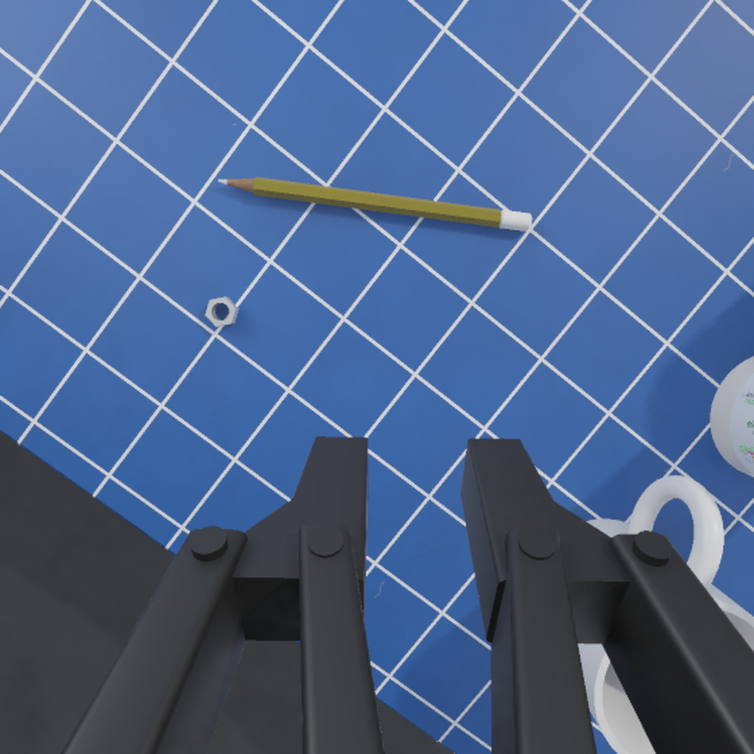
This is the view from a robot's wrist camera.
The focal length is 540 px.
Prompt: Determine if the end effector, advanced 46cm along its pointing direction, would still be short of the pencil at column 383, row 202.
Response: no

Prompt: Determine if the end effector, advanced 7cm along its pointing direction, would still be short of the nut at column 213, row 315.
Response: yes

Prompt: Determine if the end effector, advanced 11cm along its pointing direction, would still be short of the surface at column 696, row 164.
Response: yes

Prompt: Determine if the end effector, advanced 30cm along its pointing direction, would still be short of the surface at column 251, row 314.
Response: no

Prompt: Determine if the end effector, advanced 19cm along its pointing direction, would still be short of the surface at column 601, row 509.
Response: no

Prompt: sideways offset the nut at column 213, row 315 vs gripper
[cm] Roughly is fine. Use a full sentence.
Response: Laterally, the nut at column 213, row 315 lies away from the gripper tips by 9cm to the left.

